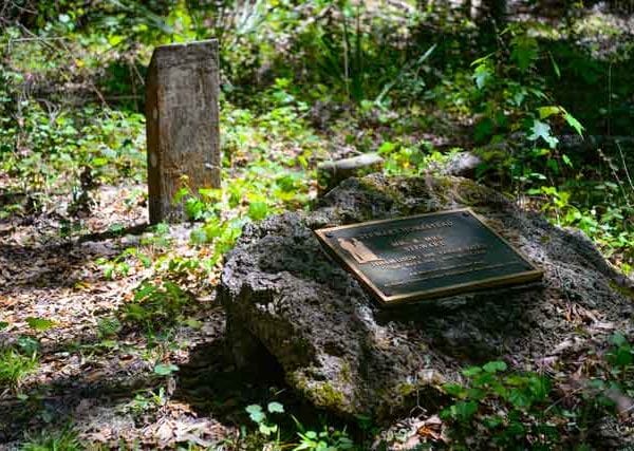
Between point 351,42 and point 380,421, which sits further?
point 351,42

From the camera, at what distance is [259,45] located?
9.52 meters

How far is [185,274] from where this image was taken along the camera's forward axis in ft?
16.7

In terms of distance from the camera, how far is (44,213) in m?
6.07

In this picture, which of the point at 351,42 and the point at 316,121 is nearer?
the point at 316,121

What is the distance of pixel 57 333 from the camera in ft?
14.9

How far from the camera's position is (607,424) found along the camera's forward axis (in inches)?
129

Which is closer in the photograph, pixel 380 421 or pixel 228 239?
pixel 380 421

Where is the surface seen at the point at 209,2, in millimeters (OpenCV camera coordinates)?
(-1261, -2622, 9828)

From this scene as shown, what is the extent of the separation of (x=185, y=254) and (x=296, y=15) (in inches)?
219

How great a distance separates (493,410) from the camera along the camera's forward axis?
10.9ft

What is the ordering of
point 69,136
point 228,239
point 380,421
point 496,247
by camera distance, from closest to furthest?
1. point 380,421
2. point 496,247
3. point 228,239
4. point 69,136

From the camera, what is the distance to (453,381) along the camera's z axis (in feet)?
11.2

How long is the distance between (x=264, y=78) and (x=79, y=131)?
2412mm

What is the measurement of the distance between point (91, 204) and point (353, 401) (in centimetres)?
348

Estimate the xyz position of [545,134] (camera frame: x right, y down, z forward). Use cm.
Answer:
(149, -59, 544)

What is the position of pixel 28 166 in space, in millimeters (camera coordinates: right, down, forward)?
(-2243, -459, 6484)

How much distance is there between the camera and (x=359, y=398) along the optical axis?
130 inches

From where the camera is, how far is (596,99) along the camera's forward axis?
7789mm

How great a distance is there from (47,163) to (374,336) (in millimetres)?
4003

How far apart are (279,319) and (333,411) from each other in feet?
1.54

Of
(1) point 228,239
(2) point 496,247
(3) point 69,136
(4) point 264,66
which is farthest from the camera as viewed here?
(4) point 264,66

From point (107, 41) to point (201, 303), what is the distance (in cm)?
548
